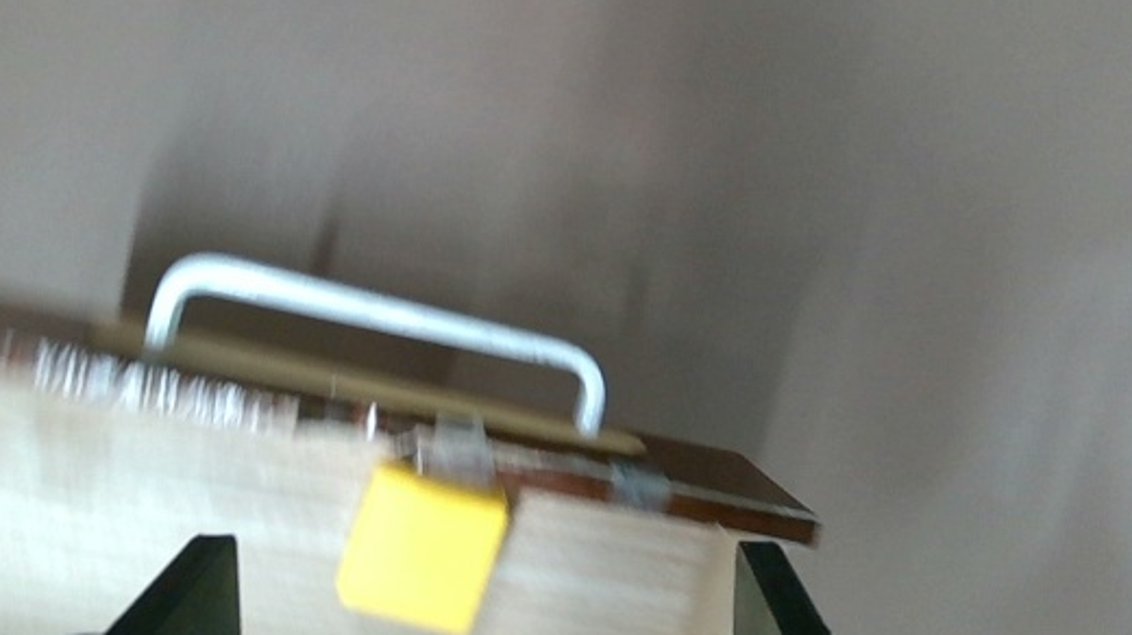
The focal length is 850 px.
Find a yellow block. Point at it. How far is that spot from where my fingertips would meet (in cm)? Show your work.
Where the fingertips would meet: at (489, 560), depth ≈ 16.4 cm
Yellow block: at (427, 536), depth ≈ 30.1 cm
Forward = object depth − fingertip depth = 30.1 − 16.4 = 13.7 cm
Right of the fingertips ≈ -3.1 cm
Down from the fingertips ≈ 4.3 cm
Straight-line distance = √(forward² + right² + down²) = √(13.7² + (-3.1)² + 4.3²) = 14.7 cm
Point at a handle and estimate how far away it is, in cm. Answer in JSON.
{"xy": [199, 275], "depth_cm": 31.6}
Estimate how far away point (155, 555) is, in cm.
33.4
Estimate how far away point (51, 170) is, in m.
0.427
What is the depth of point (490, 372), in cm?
46.2
